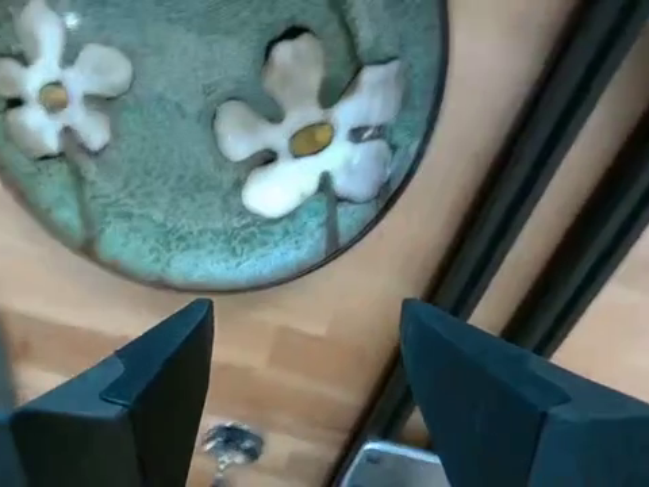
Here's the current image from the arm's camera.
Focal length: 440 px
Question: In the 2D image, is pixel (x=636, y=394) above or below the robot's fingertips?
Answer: Below.

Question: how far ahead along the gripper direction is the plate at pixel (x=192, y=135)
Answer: 5.0 in.

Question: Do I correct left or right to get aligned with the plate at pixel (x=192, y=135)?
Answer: Left.

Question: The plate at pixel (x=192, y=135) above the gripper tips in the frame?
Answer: Yes.

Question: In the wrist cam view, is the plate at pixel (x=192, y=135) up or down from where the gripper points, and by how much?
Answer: Up by 1.1 in.

